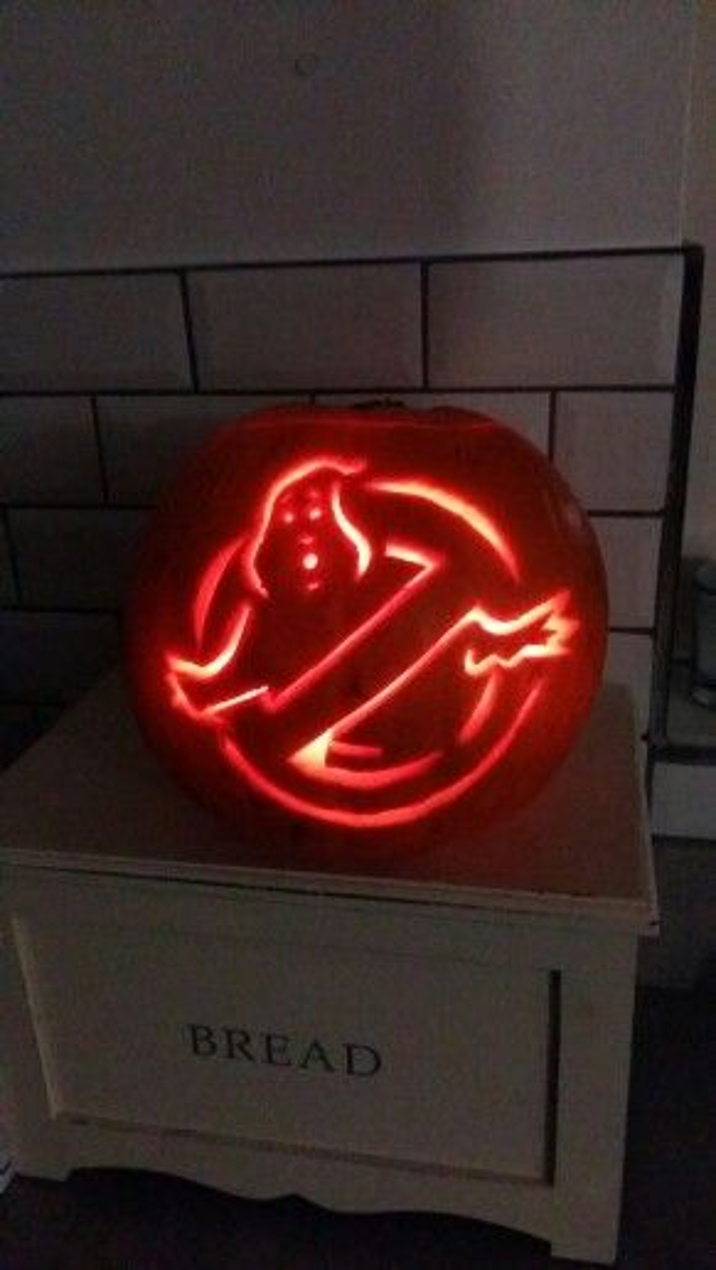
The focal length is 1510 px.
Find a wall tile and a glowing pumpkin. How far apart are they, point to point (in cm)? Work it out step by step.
Wall tile: pixel (554, 321), depth: about 102.0 cm
Glowing pumpkin: pixel (365, 623), depth: about 81.4 cm
Offset across the image: about 24.2 cm
Depth offset = 102.0 - 81.4 = 20.6 cm
Distance = sqrt(offset across the image^2 + depth offset^2) = sqrt(24.2^2 + 20.6^2) = 31.8 cm
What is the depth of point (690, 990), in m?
1.187
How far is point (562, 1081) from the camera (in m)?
0.899
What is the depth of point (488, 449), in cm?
84.4
